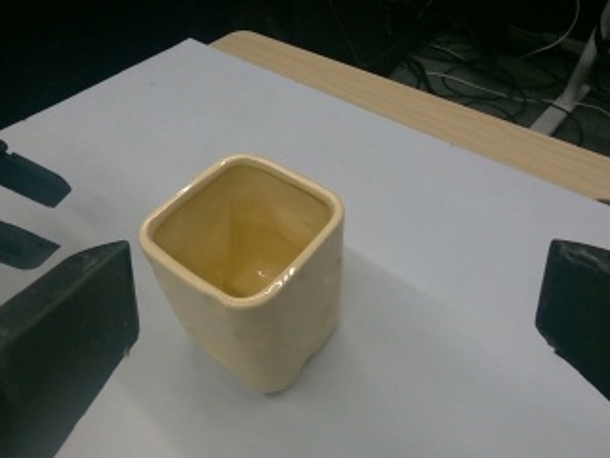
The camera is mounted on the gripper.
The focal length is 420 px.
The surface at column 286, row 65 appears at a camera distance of 56.0 cm.
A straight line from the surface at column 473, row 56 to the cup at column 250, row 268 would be 184.5 cm long.
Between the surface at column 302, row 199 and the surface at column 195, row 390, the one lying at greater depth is the surface at column 195, row 390.
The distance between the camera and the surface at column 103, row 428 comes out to 24.2 cm.
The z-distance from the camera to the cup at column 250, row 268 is 29.0 cm.
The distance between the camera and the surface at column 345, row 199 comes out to 36.0 cm.
